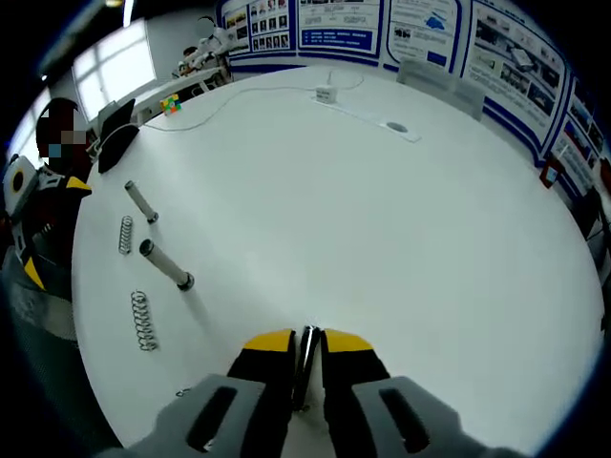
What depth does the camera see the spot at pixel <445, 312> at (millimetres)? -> Around 128 millimetres.
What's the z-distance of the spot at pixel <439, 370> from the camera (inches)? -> Around 4.0 inches.
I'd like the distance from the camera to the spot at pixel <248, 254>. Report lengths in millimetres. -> Around 161 millimetres.
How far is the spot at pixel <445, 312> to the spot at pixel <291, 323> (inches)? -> Around 4.9 inches.
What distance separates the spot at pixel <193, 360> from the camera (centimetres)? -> Around 10.9 centimetres.
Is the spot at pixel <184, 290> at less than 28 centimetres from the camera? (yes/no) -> Yes.
